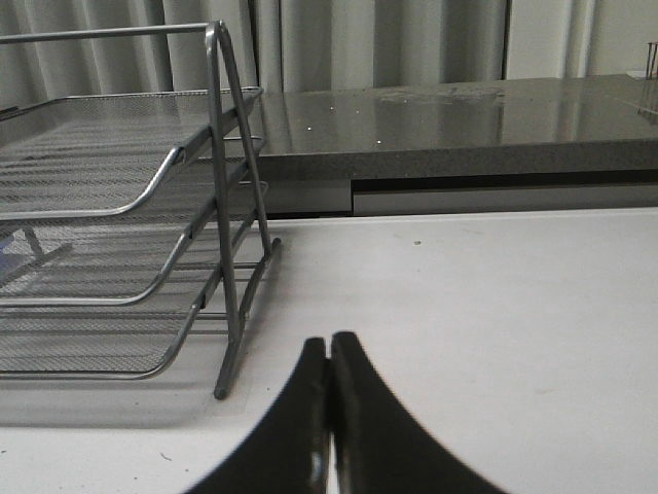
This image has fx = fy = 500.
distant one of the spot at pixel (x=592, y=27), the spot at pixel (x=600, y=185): spot at pixel (x=592, y=27)
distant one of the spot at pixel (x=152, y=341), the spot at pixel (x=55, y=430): spot at pixel (x=152, y=341)
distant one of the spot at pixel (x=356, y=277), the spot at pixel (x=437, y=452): spot at pixel (x=356, y=277)
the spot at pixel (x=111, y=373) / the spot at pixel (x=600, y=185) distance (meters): 0.619
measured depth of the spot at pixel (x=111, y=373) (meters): 0.356
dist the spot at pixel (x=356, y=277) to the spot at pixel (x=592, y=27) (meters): 0.972
